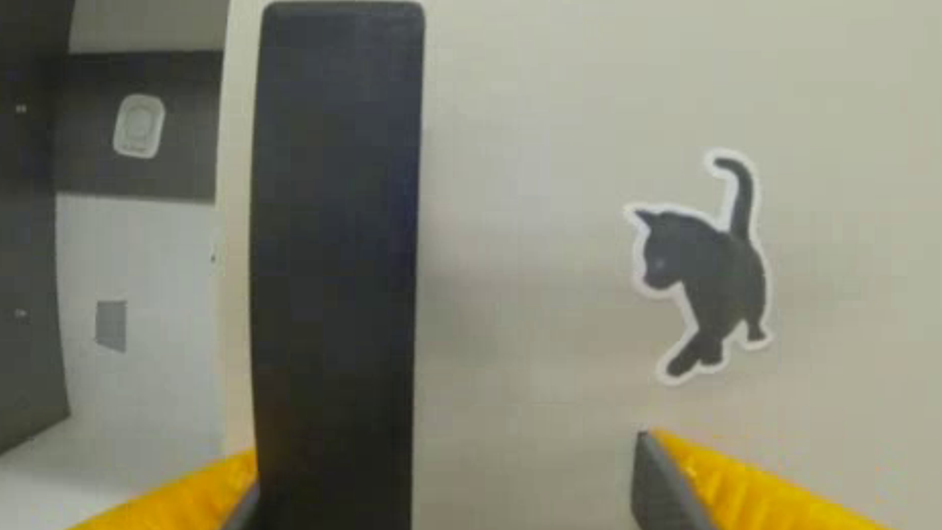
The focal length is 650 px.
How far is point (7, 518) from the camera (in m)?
0.242
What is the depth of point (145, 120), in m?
0.416
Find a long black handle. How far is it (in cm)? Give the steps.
Location: (340, 63)
Endpoints: (252, 308), (415, 312)
Apparent size = sqrt((415 - 252)**2 + (312 - 308)**2) = 163 px
True size ~ 2.8 cm
Distance from the camera = focal length * true size / apparent size = 650 * 2.8 / 163 = 11.2 cm
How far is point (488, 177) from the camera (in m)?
0.138
